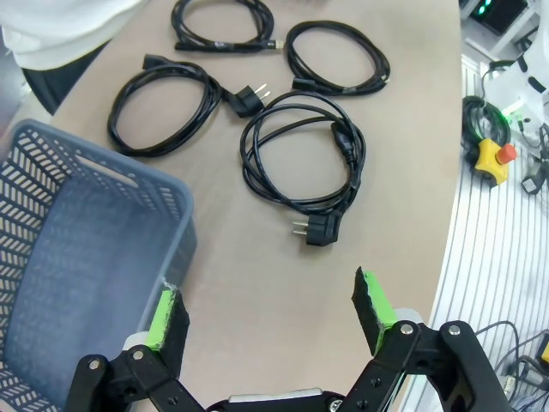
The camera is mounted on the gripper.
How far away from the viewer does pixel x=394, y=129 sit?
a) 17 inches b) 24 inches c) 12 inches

a) 17 inches

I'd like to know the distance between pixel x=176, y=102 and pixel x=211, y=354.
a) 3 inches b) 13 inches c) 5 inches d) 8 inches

b) 13 inches

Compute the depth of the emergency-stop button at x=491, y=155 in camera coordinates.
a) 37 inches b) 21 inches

b) 21 inches

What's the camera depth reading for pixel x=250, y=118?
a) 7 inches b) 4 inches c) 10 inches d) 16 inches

d) 16 inches

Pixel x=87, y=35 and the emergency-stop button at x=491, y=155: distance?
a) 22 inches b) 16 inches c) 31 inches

c) 31 inches

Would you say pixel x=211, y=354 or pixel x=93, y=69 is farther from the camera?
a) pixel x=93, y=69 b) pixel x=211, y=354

a) pixel x=93, y=69

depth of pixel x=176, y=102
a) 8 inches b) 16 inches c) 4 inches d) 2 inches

b) 16 inches

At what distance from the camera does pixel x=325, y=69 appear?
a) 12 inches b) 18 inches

b) 18 inches

